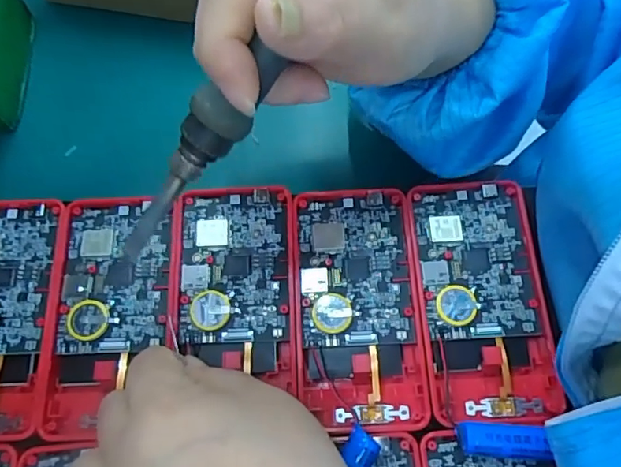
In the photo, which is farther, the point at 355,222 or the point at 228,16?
the point at 355,222

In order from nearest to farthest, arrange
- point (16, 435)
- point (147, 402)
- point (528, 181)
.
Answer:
point (147, 402) < point (16, 435) < point (528, 181)

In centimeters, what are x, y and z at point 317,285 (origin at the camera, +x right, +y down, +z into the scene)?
(0.3, 2.7, 26.5)

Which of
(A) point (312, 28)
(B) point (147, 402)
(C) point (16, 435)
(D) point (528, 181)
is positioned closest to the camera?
(A) point (312, 28)

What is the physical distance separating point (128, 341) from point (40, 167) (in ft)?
0.466

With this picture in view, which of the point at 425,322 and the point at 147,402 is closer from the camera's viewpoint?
the point at 147,402

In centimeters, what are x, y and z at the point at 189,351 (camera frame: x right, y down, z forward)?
(-6.1, 5.9, 25.6)

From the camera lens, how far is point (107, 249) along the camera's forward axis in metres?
0.275

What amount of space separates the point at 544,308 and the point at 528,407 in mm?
49

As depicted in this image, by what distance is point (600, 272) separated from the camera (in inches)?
6.58

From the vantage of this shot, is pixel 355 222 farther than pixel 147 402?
Yes

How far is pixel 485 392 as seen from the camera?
25.0cm

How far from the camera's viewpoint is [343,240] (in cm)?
27.4

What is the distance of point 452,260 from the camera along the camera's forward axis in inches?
10.52

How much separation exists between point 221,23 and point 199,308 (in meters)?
0.148

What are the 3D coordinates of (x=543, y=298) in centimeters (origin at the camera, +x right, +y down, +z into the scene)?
(11.7, 3.3, 25.6)

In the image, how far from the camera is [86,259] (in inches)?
10.75

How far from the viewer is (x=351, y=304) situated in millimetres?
262

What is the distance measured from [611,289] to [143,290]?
212 millimetres

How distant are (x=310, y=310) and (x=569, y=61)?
0.207m

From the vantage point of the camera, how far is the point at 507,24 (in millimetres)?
237

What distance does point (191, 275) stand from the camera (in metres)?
0.267

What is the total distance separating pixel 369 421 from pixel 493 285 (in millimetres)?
93
